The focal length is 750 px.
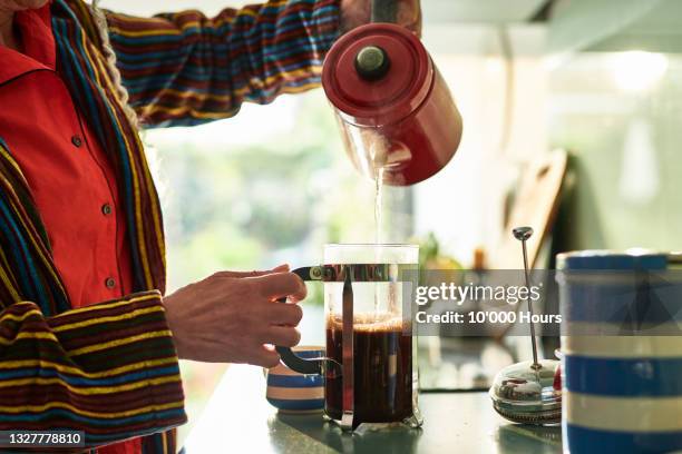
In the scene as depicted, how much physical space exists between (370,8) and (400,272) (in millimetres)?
422

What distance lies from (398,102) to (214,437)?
0.42 m

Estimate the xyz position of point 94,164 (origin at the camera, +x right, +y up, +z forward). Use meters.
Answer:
(-0.29, 0.07, 0.87)

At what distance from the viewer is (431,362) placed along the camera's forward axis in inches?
59.4

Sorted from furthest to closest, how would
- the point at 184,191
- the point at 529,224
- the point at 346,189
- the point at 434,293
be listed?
the point at 184,191, the point at 346,189, the point at 529,224, the point at 434,293

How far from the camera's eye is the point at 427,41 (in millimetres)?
2551

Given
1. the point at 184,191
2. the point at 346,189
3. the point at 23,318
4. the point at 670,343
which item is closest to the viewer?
the point at 670,343

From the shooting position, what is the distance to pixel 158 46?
1.16m

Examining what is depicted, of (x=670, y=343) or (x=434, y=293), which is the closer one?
(x=670, y=343)

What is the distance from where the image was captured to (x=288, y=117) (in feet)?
24.1

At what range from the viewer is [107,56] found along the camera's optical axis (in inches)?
40.7

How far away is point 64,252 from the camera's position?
805 mm

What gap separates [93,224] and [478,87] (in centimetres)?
233

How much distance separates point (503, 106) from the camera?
104 inches

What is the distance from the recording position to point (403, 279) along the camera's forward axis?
822mm

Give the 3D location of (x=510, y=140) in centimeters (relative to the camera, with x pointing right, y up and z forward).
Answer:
(60, 30, 262)

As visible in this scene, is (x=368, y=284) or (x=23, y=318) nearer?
(x=23, y=318)

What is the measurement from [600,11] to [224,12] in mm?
939

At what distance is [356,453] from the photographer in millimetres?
737

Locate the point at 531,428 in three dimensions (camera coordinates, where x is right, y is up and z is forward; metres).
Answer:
(0.21, -0.23, 0.84)

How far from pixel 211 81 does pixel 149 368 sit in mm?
674

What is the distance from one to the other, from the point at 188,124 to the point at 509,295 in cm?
61

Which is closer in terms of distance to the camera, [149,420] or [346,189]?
[149,420]
